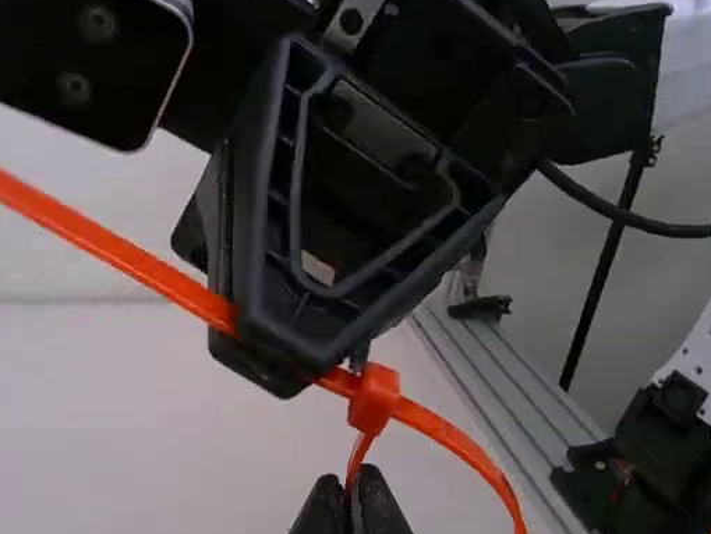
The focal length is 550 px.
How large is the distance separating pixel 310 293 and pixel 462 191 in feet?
0.202

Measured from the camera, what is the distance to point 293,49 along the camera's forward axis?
123mm

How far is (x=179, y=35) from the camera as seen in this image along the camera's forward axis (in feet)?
0.450

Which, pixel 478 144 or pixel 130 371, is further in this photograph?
pixel 130 371

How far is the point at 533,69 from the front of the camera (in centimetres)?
13.9

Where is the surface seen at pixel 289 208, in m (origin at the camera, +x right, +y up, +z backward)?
(-0.012, 0.010, -0.096)

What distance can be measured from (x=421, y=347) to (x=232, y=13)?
0.719 metres

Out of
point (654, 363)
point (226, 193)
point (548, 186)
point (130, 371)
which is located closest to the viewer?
point (226, 193)

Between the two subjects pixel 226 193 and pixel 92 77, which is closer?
pixel 226 193

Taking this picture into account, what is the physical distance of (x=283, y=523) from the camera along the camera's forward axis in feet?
1.617

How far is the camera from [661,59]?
237mm

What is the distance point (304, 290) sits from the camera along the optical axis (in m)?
0.086

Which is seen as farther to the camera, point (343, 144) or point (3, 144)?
point (3, 144)

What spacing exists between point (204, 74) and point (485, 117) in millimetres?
84

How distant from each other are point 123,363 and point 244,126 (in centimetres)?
66.5

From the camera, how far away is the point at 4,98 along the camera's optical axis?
0.137 metres

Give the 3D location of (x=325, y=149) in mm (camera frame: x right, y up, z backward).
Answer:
(-7, 27, -129)

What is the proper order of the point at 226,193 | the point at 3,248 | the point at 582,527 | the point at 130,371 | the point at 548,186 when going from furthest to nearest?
the point at 548,186 → the point at 3,248 → the point at 130,371 → the point at 582,527 → the point at 226,193

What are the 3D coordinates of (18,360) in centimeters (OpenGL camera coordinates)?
(-42.7, -11.9, -67.3)

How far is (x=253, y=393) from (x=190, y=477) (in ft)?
0.512

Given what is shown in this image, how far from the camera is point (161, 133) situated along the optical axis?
30.25 inches

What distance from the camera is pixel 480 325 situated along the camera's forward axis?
0.846 metres

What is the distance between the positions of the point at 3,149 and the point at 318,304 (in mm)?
807
